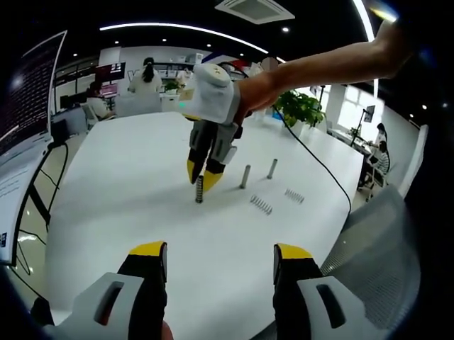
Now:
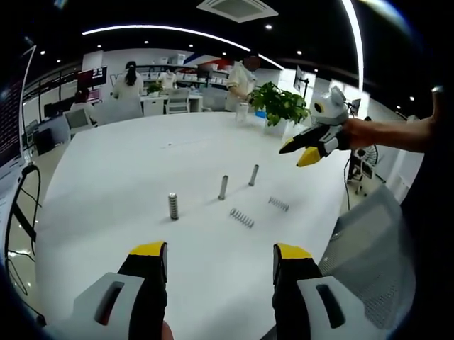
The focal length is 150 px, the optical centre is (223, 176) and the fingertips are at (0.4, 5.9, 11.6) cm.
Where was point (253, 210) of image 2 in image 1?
[271, 199]
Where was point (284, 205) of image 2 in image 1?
[299, 197]
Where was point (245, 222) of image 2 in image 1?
[264, 208]
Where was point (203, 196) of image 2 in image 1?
[226, 184]
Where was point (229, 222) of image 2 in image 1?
[249, 209]
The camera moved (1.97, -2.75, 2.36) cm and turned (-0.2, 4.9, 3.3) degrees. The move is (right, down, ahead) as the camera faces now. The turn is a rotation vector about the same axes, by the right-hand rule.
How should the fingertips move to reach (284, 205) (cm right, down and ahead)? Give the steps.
In image 1: (299, 197)
Lens distortion: small
Without the rotation = (299, 197) rotated by (0.2, -4.9, -3.3) degrees = (284, 192)
Parallax in y = 192 - 205 = -13 px
Pixels from centre = 192 - 176 = 16 px
Depth = (focal length * move down - pixels from centre * move ahead) / parallax = (150 * (-2.75) - 16 * 2.36) / (-13) = (-412.5 - 37.76) / (-13) = -450.26 / (-13) = 34.6 cm
Right of the camera: about 15.0 cm
Down from the camera: about 7.0 cm
From the fingertips = (right, down, depth) - fingertips = (15.0, 7.0, 34.6) - (0.4, 5.9, 11.6) = (14.6, 1.1, 23.0) cm
If I closed now, would that point be between the fingertips? no
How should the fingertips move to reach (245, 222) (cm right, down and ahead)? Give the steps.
In image 1: (264, 208)
Lens distortion: small
Without the rotation = (264, 208) rotated by (0.2, -4.9, -3.3) degrees = (252, 205)
Parallax in y = 205 - 222 = -17 px
Pixels from centre = 205 - 176 = 29 px
Depth = (focal length * move down - pixels from centre * move ahead) / parallax = (150 * (-2.75) - 29 * 2.36) / (-17) = (-412.5 - 68.44) / (-17) = -480.94 / (-17) = 28.3 cm
Right of the camera: about 4.3 cm
Down from the camera: about 8.9 cm
From the fingertips = (right, down, depth) - fingertips = (4.3, 8.9, 28.3) - (0.4, 5.9, 11.6) = (3.9, 3.0, 16.7) cm
If I closed now, would that point be between the fingertips? no
